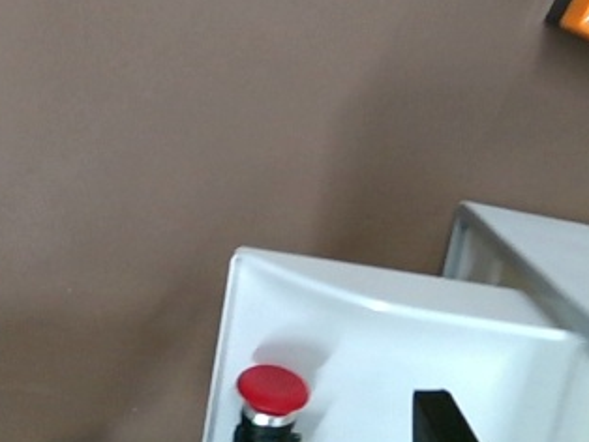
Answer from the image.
Which one is closer up, point [357, 401] or point [107, 163]? Answer in a sentence.
Depth-wise, of point [357, 401] and point [107, 163], the nearer is point [357, 401].
Point [556, 182] or point [389, 418]: which one is nearer the camera? Answer in a sentence.
Comparing point [556, 182] with point [389, 418], the nearer to the camera is point [389, 418].
what depth is the button at [271, 429] at
Roughly is fine. Answer in a sentence.
Measured from the camera, the button at [271, 429] is 15 in away.
How far off is point [503, 366] from point [107, 163]? Roughly is fine. Answer in a sentence.
The estimated distance from point [503, 366] to point [107, 163] is 12 in.
Quick one: depth of point [518, 294]? Roughly is fine. Answer in a sentence.
The distance from the camera to point [518, 294] comes out to 15 in.
What depth would a depth sensor at the camera report for point [503, 366]? Roughly is fine. Answer in a sentence.
The depth at point [503, 366] is 16 in.
From point [518, 294], how far is the button at [271, 429]? Roughly is fine. Answer in a sentence.
The Euclidean distance from point [518, 294] to the button at [271, 429] measures 6 in.
